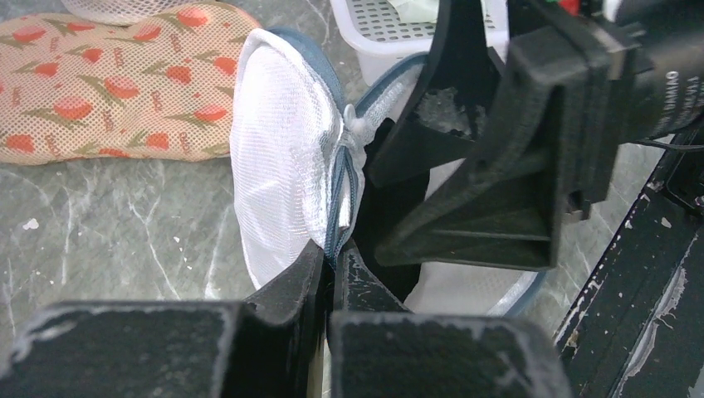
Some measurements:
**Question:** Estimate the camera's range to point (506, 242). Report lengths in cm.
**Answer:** 15.9 cm

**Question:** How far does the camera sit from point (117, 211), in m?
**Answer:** 0.341 m

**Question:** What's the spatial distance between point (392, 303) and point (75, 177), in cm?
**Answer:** 39.3 cm

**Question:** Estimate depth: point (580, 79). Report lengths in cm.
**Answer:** 8.6 cm

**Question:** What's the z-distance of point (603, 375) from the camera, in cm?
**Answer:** 31.7 cm

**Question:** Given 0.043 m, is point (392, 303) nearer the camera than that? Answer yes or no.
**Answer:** no

